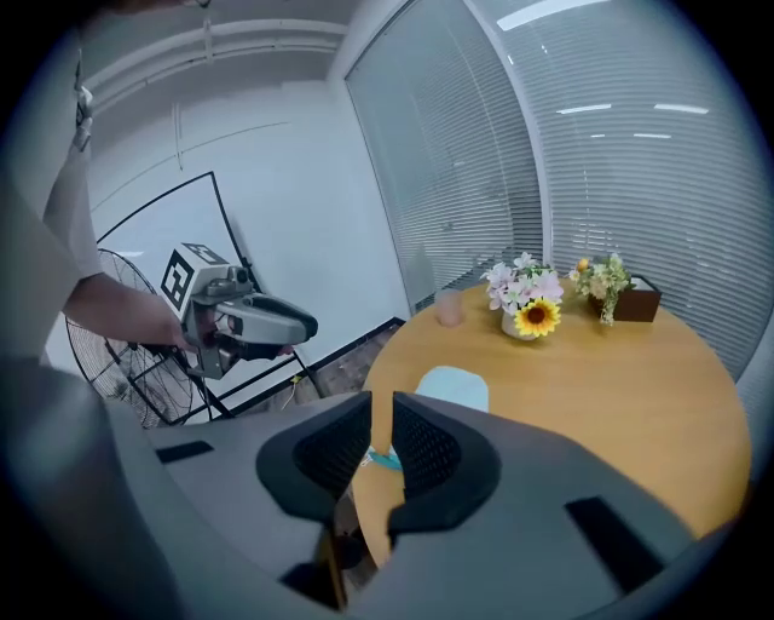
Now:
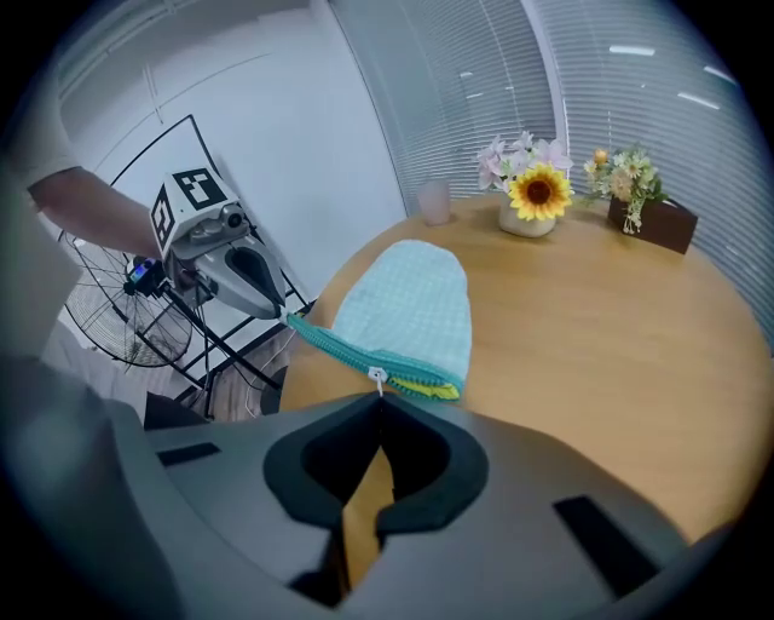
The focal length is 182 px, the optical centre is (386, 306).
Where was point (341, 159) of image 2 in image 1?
[345, 231]
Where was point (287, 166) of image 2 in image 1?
[295, 234]
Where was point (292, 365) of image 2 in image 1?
hidden
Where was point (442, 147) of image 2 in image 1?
[439, 229]
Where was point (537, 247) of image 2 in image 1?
[534, 351]
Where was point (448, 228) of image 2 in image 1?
[460, 329]
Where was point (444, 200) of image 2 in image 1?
[456, 305]
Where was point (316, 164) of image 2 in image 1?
[322, 234]
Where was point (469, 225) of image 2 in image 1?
[477, 327]
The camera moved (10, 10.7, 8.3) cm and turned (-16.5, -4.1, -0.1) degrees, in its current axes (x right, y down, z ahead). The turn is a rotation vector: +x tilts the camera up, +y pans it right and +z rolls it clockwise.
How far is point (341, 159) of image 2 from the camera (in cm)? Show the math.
Match in image 1: (345, 231)
Lens distortion: too large to triangulate
Depth ≈ 121.6 cm
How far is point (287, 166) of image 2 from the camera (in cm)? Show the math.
Match in image 1: (295, 234)
Lens distortion: too large to triangulate
Depth ≈ 106.4 cm
